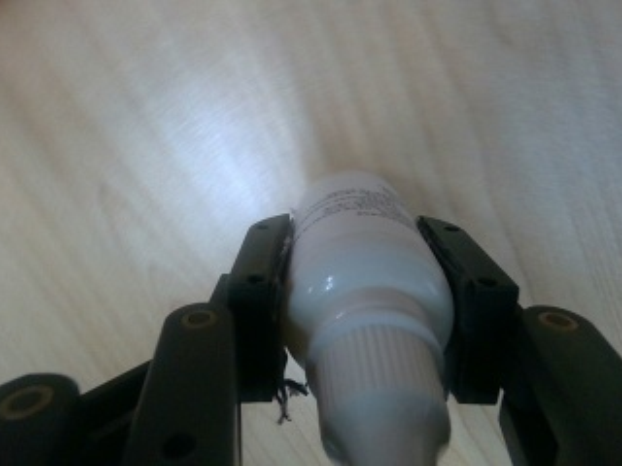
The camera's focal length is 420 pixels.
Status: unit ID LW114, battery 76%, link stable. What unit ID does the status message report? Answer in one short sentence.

The unit ID is LW114.

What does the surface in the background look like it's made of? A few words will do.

Pale wood or wood-look laminate

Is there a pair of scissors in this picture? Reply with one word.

No

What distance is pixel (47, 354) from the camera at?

That's 164 mm.

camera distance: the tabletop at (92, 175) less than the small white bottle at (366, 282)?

no

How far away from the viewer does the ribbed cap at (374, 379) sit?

That's 59 mm.

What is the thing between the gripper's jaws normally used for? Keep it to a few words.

Holding and dispensing liquid

